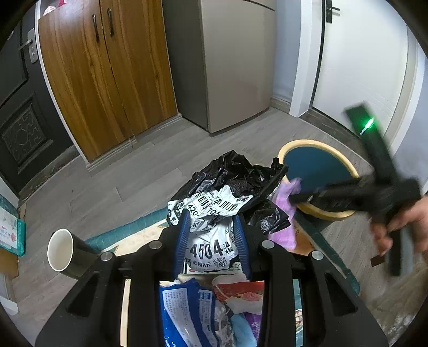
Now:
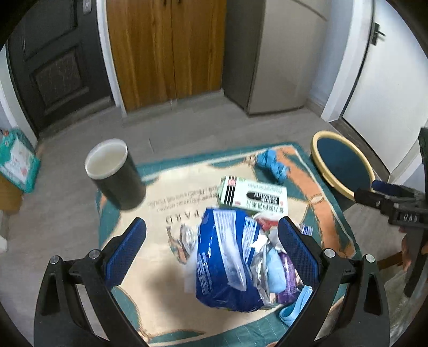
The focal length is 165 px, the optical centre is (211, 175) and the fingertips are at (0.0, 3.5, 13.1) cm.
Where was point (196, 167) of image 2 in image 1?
[149, 230]
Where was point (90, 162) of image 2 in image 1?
[49, 251]
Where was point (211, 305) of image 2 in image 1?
out of view
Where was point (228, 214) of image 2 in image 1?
[177, 293]
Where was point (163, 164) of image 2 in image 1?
[117, 232]
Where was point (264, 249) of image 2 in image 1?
[225, 317]
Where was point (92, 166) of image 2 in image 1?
[51, 257]
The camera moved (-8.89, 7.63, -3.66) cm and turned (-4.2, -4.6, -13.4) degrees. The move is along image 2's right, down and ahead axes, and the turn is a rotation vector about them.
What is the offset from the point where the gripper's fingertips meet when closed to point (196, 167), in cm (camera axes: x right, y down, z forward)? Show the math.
Match in image 1: (149, 230)
Lens distortion: too large to triangulate
Depth by eye ≈ 35.6 cm
Right of the camera = (x - centre x) · depth / focal length = (196 - 211) · 35.6 / 165 = -3.2 cm
Down from the camera = (y - centre y) · depth / focal length = (167 - 175) · 35.6 / 165 = -1.7 cm
Offset = (right, down, depth) - fingertips = (-3.2, -1.7, 35.6) - (0.0, 3.5, 13.1) = (-3.2, -5.2, 22.5) cm
If I closed now, would that point be between the fingertips? no
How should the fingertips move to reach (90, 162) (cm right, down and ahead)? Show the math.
Match in image 1: (49, 251)
Lens distortion: too large to triangulate
Depth by eye ≈ 22.0 cm
Right of the camera ≈ -20.2 cm
Down from the camera ≈ -2.2 cm
Offset = (right, down, depth) - fingertips = (-20.2, -2.2, 22.0) - (0.0, 3.5, 13.1) = (-20.2, -5.7, 8.9) cm
If I closed now, would that point be between the fingertips? no
